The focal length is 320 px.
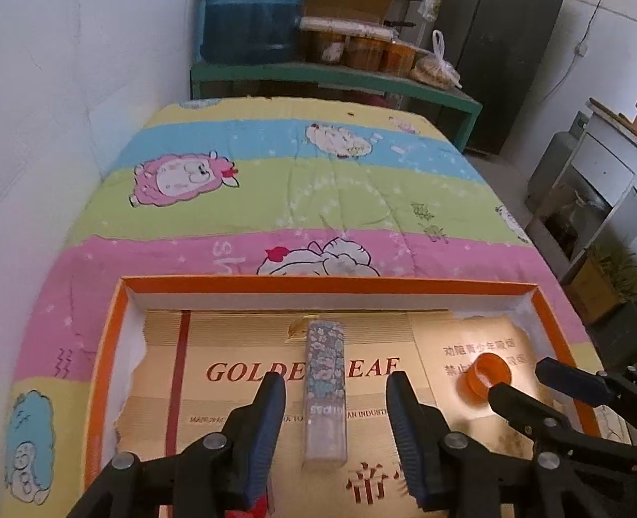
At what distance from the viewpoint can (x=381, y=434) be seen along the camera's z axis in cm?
14.6

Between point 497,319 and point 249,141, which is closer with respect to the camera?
point 497,319

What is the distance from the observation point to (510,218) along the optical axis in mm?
347

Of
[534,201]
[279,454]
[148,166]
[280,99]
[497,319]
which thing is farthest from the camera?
[534,201]

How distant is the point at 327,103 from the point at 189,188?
1.117 feet

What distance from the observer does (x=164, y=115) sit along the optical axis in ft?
1.438

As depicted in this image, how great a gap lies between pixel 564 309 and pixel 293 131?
39.1 cm

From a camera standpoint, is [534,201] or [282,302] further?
[534,201]

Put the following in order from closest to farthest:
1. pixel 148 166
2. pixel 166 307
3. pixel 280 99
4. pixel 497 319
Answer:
pixel 166 307 → pixel 497 319 → pixel 148 166 → pixel 280 99

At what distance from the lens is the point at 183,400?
0.147 metres

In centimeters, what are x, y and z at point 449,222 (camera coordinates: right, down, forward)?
(13.4, -4.0, 30.7)

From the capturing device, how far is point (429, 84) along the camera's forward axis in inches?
30.71

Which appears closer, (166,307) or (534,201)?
(166,307)

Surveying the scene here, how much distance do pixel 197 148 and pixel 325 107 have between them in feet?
0.812

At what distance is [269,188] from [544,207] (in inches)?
55.42

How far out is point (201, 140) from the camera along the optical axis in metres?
0.368

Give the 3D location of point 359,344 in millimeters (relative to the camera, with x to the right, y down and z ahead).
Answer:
(25, 52, 189)

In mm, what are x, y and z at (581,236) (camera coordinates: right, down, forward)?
(1139, -142, 1035)

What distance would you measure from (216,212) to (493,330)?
24.7 centimetres

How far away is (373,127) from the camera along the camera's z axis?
46.0 cm

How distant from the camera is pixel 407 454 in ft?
0.258

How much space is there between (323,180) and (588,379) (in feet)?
0.951

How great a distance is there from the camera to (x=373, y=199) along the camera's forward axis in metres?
0.311
